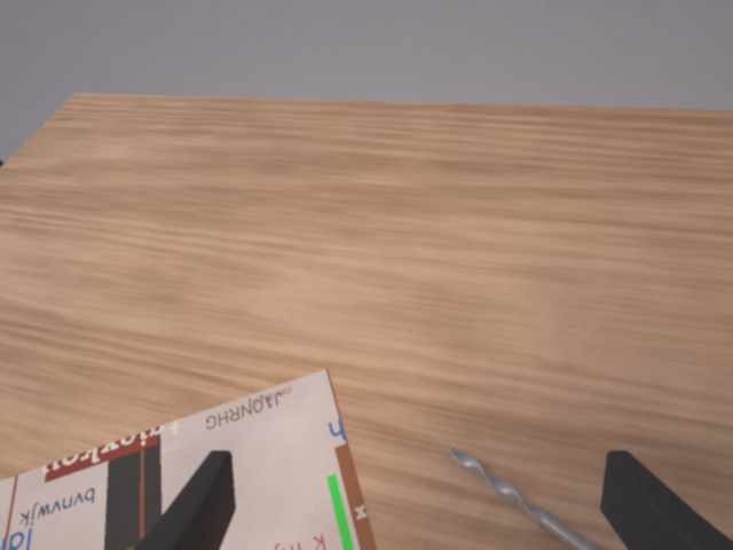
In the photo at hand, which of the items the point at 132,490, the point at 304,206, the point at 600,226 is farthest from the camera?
the point at 304,206

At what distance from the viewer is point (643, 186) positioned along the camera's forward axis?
0.257 meters

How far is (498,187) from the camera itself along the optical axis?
0.272 m

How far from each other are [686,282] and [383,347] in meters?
0.148

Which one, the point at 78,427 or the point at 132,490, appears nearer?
the point at 132,490

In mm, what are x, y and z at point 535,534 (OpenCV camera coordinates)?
(62, 95, 168)

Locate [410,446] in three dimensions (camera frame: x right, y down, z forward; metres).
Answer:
(0.019, 0.072, 0.193)

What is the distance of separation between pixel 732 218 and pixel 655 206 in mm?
35

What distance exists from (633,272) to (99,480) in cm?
26.8

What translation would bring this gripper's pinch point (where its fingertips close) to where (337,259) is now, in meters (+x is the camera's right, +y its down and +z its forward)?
(-0.027, -0.050, 0.166)

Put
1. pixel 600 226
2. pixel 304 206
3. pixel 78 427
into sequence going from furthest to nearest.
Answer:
pixel 304 206 > pixel 600 226 > pixel 78 427

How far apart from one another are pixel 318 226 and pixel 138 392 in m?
0.131

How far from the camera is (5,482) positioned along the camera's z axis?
0.209 m

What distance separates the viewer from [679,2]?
1.462 metres

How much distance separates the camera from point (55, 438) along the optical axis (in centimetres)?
21.9

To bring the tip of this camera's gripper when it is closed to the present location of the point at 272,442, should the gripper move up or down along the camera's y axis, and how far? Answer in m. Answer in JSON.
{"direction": "down", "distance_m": 0.033}

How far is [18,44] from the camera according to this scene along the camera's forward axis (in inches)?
79.89

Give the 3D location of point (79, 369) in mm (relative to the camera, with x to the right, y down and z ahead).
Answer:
(-150, 49, 240)

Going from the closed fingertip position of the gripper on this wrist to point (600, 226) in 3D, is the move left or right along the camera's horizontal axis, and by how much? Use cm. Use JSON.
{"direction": "right", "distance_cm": 11.5}

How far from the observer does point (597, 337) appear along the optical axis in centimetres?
20.9

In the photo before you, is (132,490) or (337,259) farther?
(337,259)

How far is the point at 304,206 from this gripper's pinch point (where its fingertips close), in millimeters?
218

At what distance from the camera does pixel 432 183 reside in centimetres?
28.2

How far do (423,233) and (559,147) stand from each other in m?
0.106

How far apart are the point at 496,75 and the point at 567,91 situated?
0.214 meters

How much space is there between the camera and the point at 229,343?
0.774ft
